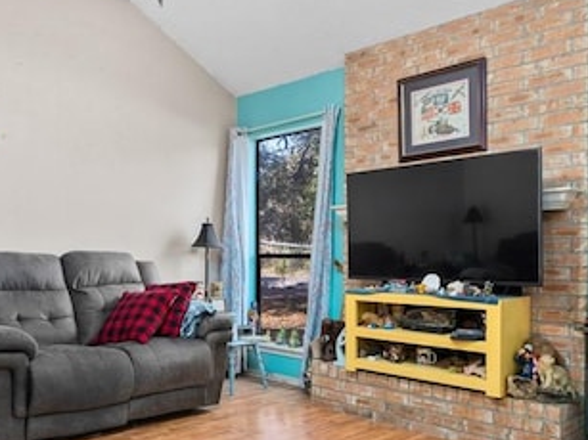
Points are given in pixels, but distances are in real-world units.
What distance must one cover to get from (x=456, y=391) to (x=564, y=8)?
2.22m

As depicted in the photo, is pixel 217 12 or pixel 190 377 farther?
pixel 217 12

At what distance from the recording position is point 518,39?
12.4 ft

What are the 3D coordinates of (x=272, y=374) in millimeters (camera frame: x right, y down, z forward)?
(-191, 1325, 5045)

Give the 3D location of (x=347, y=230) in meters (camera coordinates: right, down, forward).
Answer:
(0.37, 0.08, 4.38)

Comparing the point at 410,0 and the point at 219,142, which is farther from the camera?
the point at 219,142

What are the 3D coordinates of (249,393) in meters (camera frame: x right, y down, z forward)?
(-0.35, 1.34, 4.50)

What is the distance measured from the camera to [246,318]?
5.21 metres

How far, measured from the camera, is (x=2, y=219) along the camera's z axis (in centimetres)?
388

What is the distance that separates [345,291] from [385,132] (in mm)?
1159

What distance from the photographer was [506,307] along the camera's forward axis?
11.2 feet

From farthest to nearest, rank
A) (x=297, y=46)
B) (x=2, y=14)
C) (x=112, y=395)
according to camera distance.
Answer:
(x=297, y=46), (x=2, y=14), (x=112, y=395)

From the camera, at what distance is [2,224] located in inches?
153

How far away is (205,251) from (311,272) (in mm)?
1026

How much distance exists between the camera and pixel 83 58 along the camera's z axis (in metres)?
4.37

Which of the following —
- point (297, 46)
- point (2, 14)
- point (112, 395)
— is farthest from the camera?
point (297, 46)

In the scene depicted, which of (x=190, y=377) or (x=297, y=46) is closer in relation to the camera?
(x=190, y=377)

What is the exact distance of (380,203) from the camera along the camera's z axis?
13.5 feet

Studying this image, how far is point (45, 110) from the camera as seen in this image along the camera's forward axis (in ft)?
13.6

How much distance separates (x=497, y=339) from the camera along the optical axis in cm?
335

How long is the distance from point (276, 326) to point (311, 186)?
4.13 feet

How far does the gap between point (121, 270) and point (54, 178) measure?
32.4 inches

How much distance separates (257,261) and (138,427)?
2206mm
